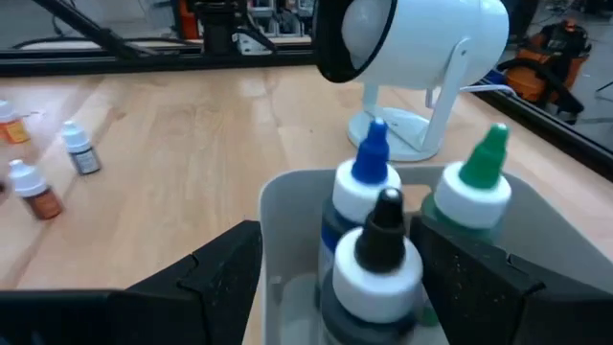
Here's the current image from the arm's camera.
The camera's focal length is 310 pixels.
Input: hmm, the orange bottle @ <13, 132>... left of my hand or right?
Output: Left.
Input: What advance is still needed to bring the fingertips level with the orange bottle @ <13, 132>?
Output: 21.1 centimeters.
